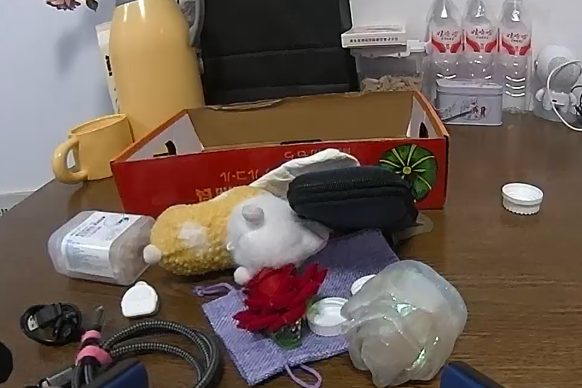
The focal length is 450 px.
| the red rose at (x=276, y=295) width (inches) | 1.5 |
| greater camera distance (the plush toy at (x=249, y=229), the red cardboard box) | red cardboard box |
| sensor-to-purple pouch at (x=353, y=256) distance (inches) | 12.4 |
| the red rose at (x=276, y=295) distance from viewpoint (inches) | 10.1 |
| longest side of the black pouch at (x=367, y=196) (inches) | 3.0 |
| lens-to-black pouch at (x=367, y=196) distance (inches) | 10.1 |
